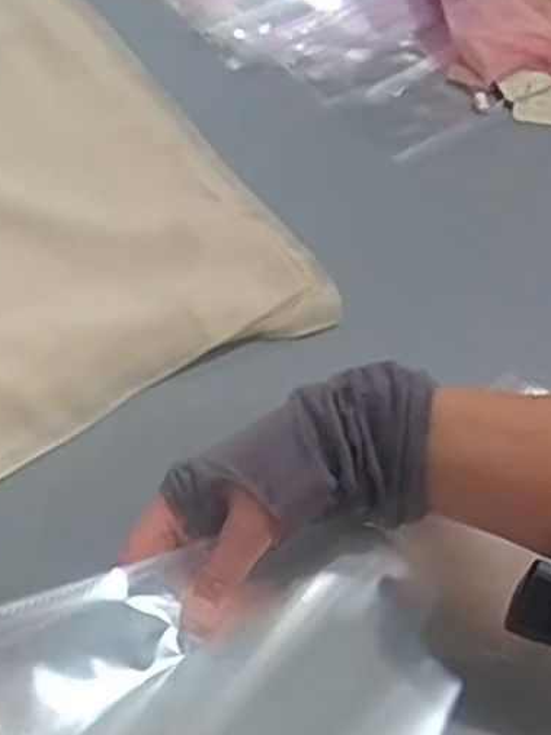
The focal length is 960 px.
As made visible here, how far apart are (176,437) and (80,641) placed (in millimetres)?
168

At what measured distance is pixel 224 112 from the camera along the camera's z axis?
0.773 meters

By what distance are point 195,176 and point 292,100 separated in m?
0.122

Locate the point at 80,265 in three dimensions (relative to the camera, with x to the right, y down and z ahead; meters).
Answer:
(-0.123, -0.061, 0.624)

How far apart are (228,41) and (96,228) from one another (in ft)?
0.719

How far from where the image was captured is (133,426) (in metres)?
0.560

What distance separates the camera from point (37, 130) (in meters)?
0.709

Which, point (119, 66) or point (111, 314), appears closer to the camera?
point (111, 314)

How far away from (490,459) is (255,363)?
20.3 centimetres

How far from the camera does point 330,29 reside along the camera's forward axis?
78.6cm

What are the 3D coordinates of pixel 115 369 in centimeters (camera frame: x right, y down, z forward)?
(-9.5, 0.3, 57.3)

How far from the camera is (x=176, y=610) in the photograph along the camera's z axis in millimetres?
449

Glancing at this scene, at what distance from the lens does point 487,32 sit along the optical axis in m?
0.768

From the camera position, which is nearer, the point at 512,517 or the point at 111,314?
the point at 512,517

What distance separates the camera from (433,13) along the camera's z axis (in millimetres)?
802

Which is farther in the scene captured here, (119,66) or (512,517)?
(119,66)

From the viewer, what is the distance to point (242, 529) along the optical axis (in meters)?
0.454

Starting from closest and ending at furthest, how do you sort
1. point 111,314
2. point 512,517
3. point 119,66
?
point 512,517 < point 111,314 < point 119,66

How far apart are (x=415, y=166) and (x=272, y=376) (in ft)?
0.699

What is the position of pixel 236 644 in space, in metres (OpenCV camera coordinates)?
(-0.019, 0.133, 0.444)

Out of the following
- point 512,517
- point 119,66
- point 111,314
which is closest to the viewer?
point 512,517

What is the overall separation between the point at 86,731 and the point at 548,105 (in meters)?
0.575

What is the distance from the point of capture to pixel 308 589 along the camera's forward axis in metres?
0.456
